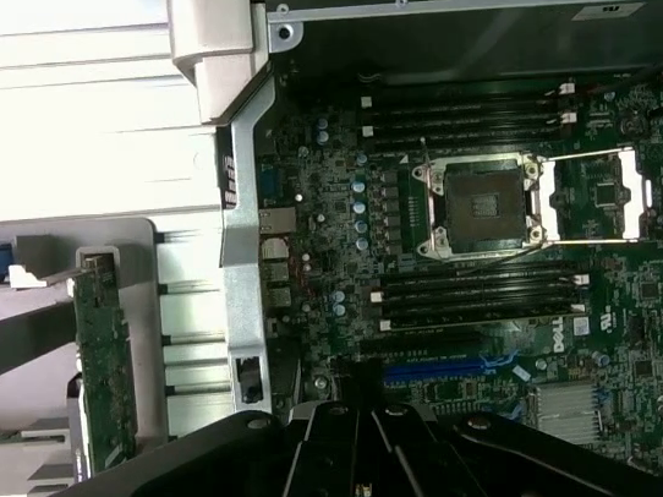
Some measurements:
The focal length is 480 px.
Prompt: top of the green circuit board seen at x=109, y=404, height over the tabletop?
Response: It reaches 8.0 cm.

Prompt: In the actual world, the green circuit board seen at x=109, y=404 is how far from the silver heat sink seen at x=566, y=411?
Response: roughly 32.4 cm

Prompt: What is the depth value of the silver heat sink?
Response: 35.4 cm from the camera.

